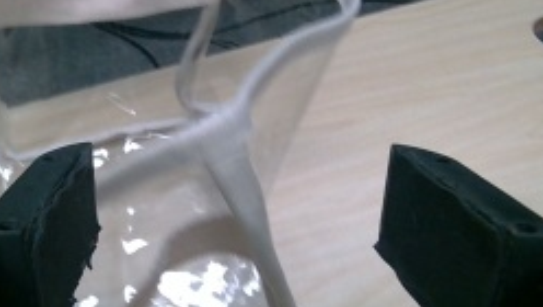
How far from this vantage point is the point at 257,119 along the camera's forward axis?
1.282 feet

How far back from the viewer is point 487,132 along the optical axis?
382mm

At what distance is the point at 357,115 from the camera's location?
39.3cm

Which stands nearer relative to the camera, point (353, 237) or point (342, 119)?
point (353, 237)

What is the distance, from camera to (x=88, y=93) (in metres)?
0.41

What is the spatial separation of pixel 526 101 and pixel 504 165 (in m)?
0.07

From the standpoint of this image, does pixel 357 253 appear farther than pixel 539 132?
No

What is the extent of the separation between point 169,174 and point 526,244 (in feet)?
0.99

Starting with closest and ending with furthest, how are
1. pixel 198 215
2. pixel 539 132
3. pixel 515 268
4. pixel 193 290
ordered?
pixel 515 268
pixel 193 290
pixel 198 215
pixel 539 132

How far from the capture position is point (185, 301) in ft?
0.98

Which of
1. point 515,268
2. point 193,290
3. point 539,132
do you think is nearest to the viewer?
point 515,268

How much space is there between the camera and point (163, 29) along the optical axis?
4.733 feet

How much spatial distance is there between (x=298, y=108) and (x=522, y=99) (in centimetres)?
17.1

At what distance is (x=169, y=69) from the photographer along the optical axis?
0.43 m

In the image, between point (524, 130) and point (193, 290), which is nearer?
point (193, 290)

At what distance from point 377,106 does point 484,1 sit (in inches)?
6.82

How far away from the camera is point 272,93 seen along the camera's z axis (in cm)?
40.8

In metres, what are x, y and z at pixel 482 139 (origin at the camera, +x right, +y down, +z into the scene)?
(0.154, -0.011, 0.378)

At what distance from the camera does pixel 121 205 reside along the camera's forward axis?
339 mm

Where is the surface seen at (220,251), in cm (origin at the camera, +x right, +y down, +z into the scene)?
(-3.6, 6.6, 32.0)

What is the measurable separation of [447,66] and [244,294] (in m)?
0.26

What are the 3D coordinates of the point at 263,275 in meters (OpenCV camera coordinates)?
(-0.006, 0.078, 0.307)
